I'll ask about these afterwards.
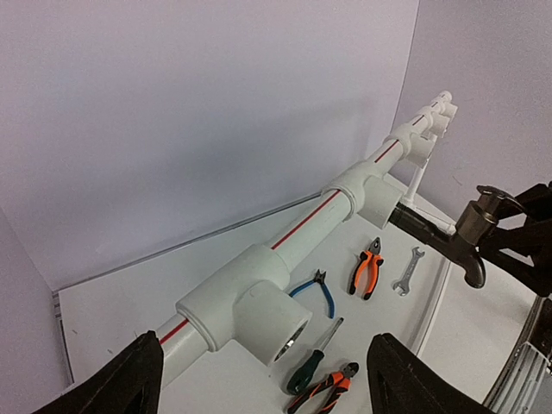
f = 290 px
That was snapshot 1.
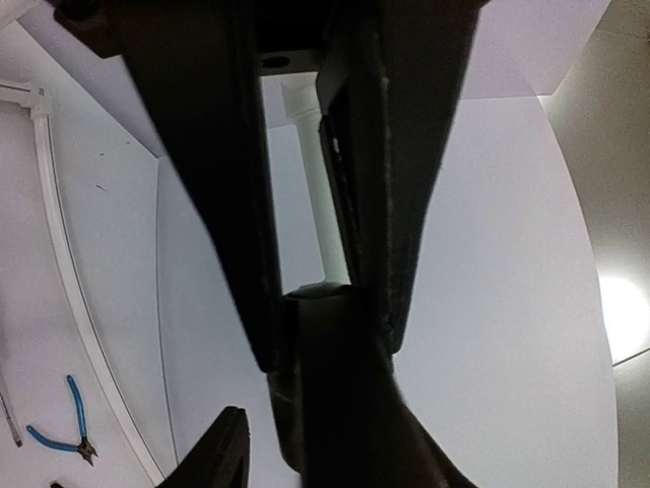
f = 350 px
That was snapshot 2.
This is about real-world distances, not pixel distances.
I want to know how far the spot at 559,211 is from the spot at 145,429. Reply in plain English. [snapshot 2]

Roughly 0.909 m.

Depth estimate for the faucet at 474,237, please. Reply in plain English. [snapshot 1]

Roughly 0.187 m.

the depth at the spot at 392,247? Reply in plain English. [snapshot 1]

It's roughly 0.730 m from the lens.

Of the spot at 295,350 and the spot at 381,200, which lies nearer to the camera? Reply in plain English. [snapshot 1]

The closer one is the spot at 381,200.

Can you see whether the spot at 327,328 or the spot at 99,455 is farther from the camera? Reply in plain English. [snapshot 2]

The spot at 99,455 is farther.

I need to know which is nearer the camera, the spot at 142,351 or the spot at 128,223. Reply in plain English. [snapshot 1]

Looks like the spot at 142,351.

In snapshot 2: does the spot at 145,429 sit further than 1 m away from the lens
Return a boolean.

False

